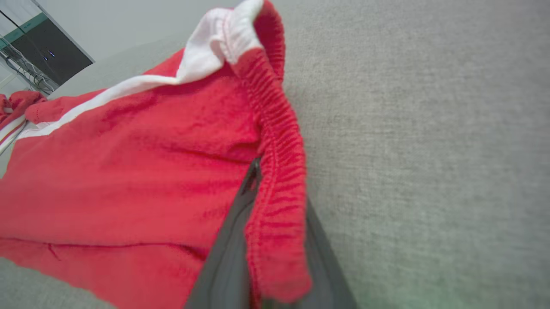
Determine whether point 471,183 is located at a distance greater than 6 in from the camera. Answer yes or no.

no

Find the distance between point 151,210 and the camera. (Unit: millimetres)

Somewhere near 107 mm.

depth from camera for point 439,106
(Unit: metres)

I'd estimate 0.095 m.

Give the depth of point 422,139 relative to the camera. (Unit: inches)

About 3.5 in from the camera.

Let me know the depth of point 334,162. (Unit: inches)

Roughly 3.8 in.

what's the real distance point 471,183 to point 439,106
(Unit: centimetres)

Around 4.0 cm, point to point.

